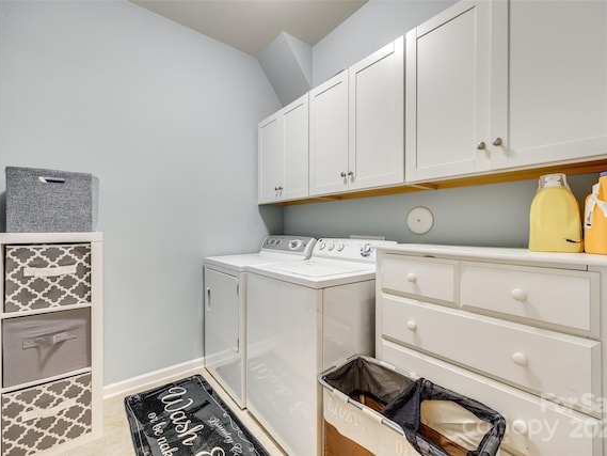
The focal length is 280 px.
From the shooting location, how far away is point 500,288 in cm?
98

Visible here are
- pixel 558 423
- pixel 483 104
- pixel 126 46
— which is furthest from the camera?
pixel 126 46

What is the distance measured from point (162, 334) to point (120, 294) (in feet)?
1.45

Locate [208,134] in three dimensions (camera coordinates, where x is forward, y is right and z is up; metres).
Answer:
(2.34, -0.78, 0.77)

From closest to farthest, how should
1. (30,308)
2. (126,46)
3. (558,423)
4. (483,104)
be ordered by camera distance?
1. (558,423)
2. (483,104)
3. (30,308)
4. (126,46)

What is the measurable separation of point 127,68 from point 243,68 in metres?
0.93

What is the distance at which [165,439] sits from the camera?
1.53 m

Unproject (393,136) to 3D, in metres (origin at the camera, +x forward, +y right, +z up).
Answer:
(1.53, 0.49, 0.50)

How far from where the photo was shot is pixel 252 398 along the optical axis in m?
1.70

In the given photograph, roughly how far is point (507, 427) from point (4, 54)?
296 cm

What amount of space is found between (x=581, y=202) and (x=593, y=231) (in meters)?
0.32

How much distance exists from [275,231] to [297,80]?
1377mm

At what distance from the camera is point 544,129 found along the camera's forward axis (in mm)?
1045

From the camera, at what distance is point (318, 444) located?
125 cm

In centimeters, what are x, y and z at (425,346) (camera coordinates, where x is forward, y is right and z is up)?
(119, 52, -50)

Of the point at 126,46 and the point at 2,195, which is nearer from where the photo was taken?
the point at 2,195

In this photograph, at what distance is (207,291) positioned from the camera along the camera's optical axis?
2.23 meters

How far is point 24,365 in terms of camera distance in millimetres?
1409

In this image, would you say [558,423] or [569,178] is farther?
[569,178]

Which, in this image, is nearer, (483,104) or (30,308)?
(483,104)

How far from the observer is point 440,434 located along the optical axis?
1.11 meters

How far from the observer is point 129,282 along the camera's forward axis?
6.55 feet

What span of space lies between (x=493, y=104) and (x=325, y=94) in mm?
1076
